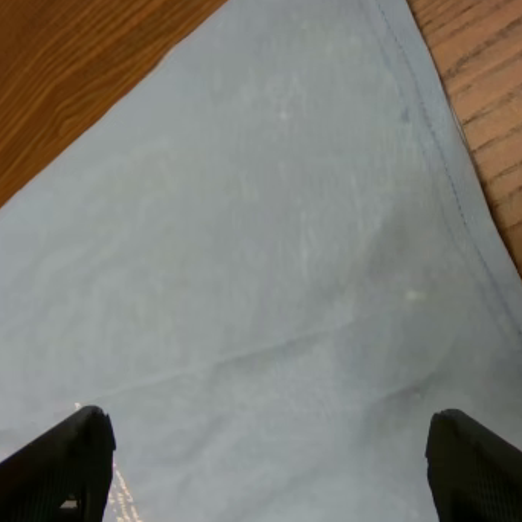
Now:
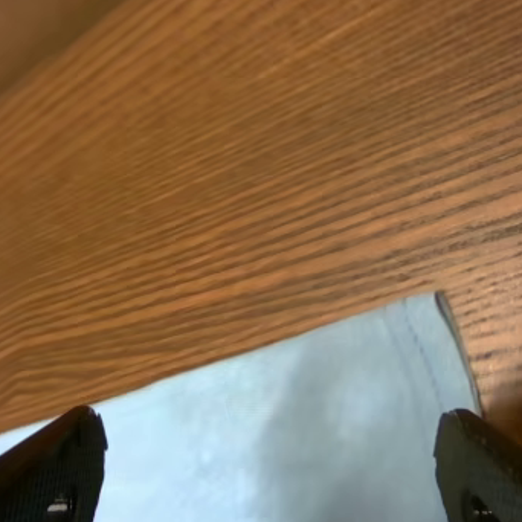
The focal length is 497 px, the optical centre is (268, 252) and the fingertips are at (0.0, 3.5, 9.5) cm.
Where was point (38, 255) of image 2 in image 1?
[40, 8]
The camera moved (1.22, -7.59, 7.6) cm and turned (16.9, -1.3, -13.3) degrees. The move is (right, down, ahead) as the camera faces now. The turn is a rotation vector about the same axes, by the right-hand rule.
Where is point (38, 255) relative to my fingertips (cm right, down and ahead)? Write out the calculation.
In image 1: (40, 8)
Lens distortion: small
With the camera's turn undone = (40, 8) rotated by (-16.9, 1.3, 13.3) degrees = (115, 133)
Parallax in y = 133 - 255 = -122 px
Pixels from centre = 133 - 252 = -119 px
Depth = (focal length * move down - pixels from centre * move ahead) / parallax = (497 * (-7.59) - (-119) * 7.6) / (-122) = (-3772.23 - (-904.4)) / (-122) = -2867.83 / (-122) = 23.5 cm
Right of the camera = (x - centre x) * depth / focal length = (38 - 268) * 23.5 / 497 = -10.9 cm
Down from the camera = (y - centre y) * depth / focal length = (255 - 252) * 23.5 / 497 = 0.1 cm
Offset = (right, down, depth) - fingertips = (-10.9, 0.1, 23.5) - (0.0, 3.5, 9.5) = (-10.9, -3.4, 14.0) cm
Would closing now pinch that exact spot? no
